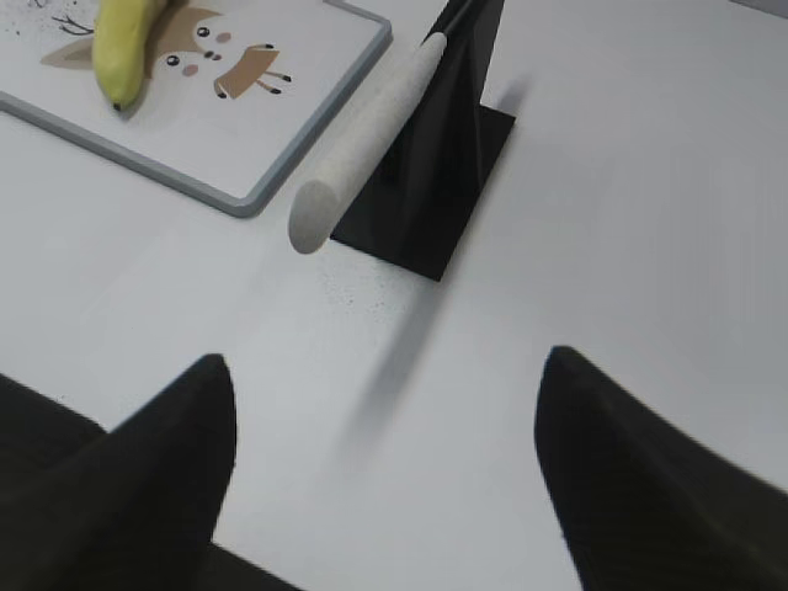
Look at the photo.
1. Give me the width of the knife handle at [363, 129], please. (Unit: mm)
20
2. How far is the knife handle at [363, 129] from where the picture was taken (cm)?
24.8
